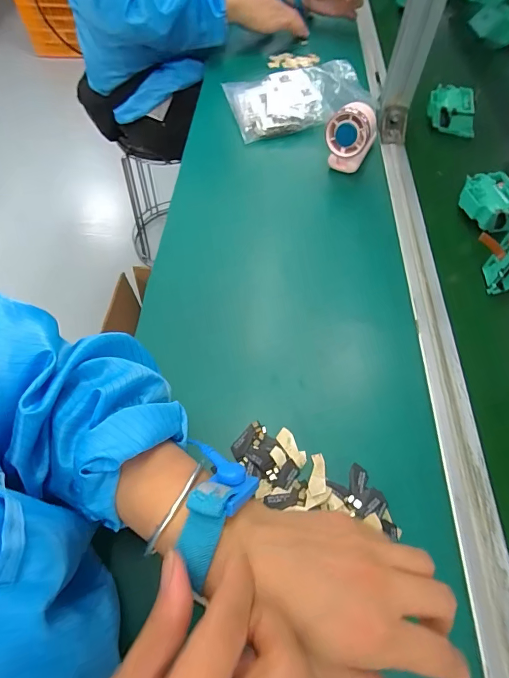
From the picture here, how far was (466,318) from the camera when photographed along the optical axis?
48.6 cm

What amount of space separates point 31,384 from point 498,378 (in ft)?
1.435

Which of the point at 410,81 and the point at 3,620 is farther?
the point at 410,81

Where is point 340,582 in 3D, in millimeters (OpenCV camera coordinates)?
(41, 116, 187)

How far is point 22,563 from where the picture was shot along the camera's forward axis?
0.172 meters

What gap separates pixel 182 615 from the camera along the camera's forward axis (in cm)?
17.2

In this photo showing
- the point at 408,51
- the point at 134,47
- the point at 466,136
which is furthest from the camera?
the point at 134,47

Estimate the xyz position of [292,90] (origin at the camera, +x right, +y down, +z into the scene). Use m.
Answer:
(0.061, -0.399, 0.624)

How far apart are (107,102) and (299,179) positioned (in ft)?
1.960

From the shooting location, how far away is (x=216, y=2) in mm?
666

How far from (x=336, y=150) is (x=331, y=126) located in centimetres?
3.0

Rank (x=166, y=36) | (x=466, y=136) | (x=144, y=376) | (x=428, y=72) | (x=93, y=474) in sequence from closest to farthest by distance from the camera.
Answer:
(x=93, y=474) → (x=144, y=376) → (x=466, y=136) → (x=166, y=36) → (x=428, y=72)

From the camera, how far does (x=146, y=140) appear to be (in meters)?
0.992

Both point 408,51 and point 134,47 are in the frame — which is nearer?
point 408,51

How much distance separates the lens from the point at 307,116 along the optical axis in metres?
0.614

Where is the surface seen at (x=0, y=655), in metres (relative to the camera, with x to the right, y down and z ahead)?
(-0.097, 0.121, 0.150)

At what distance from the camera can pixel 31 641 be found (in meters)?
0.159

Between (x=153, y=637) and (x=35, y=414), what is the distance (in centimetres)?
13.5

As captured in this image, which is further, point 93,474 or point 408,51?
point 408,51

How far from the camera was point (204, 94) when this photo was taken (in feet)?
2.188

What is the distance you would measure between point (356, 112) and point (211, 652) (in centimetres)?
56.3

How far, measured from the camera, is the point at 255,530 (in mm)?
207

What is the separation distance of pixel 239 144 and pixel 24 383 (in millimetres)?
506
